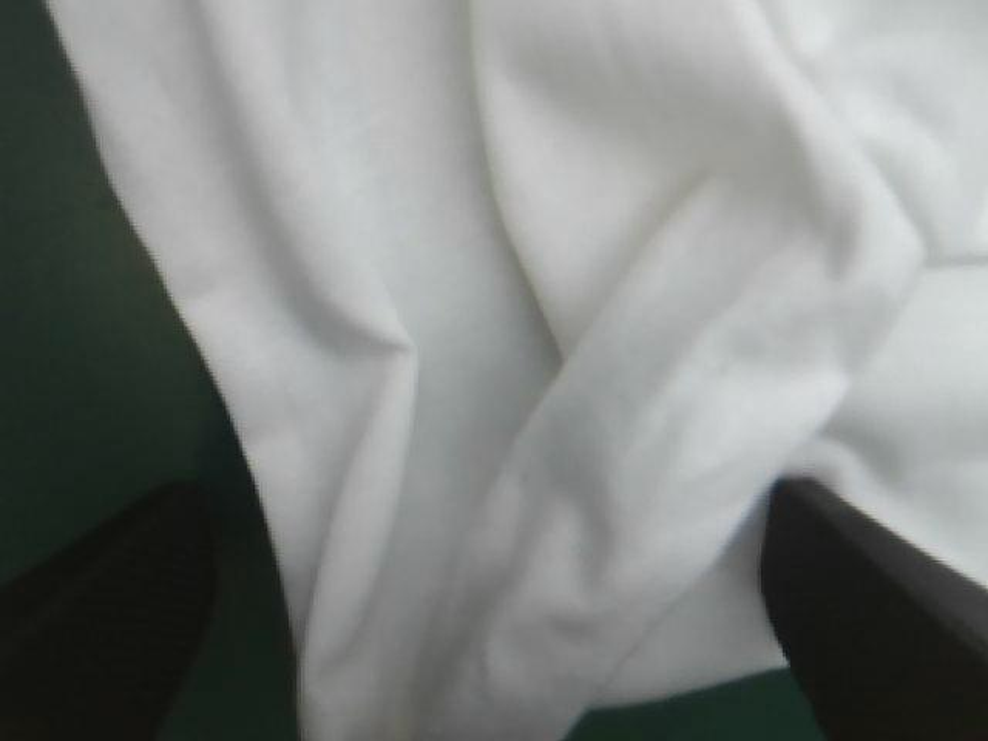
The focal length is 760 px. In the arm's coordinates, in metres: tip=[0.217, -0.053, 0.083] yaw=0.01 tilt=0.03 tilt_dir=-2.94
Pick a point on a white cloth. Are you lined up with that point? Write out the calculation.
White cloth: pixel (536, 277)
Spot straight below the gripper: (497, 532)
Error right in the image ≈ 0.006 m
Error up in the image ≈ 0.041 m
Image right, in the arm's axes = (cos(yaw), sin(yaw)) = (cos(0.01), sin(0.01)) = (1.000, 0.010)
Image up, in the arm's axes = (-sin(yaw), cos(yaw)) = (-0.010, 1.000)
Move = error right × image right + error up × image up = 0.006 × (1.000, 0.010) + 0.041 × (-0.010, 1.000) = (0.006, 0.041) m
Target = tip + move = (0.217, -0.053) + (0.006, 0.041) = (0.223, -0.012) m
Length of the move = √(0.006² + 0.041²) = 0.041 m
Lined up (within 0.02 m)? 0.041 ≥ 0.02, so no
